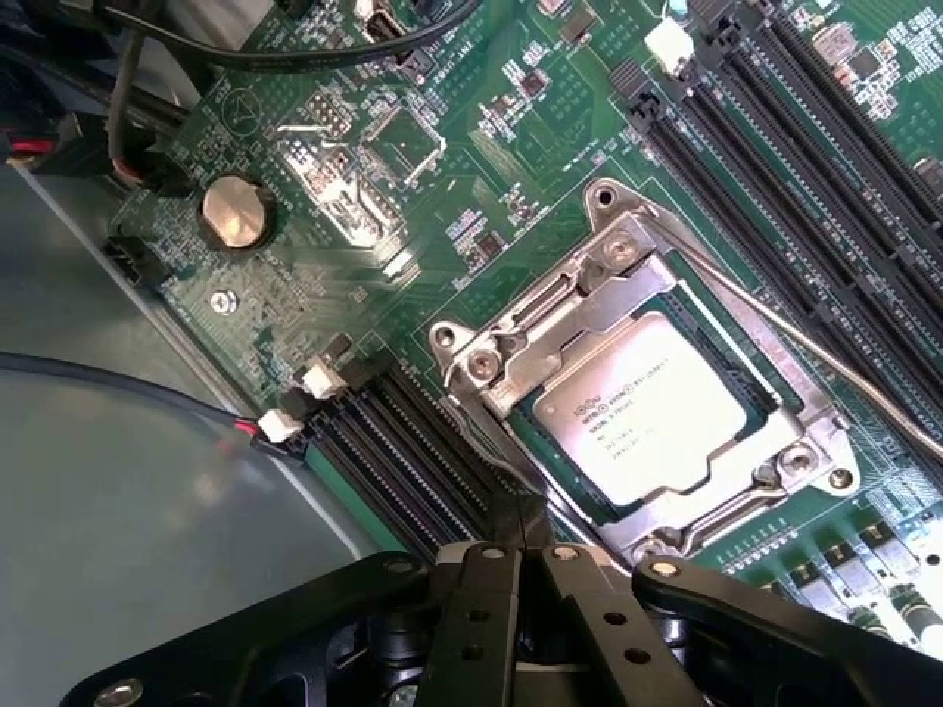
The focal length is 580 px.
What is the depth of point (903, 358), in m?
0.14
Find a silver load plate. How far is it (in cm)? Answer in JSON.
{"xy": [581, 301], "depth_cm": 14.7}
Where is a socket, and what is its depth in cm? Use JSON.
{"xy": [796, 460], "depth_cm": 14.5}
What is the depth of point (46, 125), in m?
0.19
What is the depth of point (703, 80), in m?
0.13
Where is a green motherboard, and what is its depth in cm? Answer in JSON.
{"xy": [441, 192], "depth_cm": 15.6}
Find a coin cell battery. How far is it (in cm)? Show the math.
Pixel: (235, 211)
Opposite edges: (235, 176), (235, 248)
Size in pixels = 248 - 176 = 72 px
True size ≈ 2.0 cm
Depth = focal length · true size / size in pixels = 580 · 2.0 / 72 = 16.1 cm
